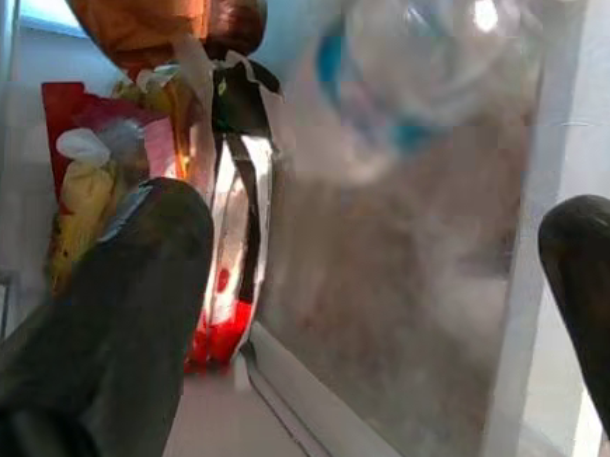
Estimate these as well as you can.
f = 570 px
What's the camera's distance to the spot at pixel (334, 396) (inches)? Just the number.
10.2

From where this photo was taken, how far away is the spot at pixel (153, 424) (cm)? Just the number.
7.6

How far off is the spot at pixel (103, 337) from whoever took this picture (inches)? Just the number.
2.5

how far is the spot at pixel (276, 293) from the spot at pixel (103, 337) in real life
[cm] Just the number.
26.3

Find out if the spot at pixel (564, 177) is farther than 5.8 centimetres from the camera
Yes

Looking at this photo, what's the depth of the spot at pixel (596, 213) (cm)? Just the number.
8.8

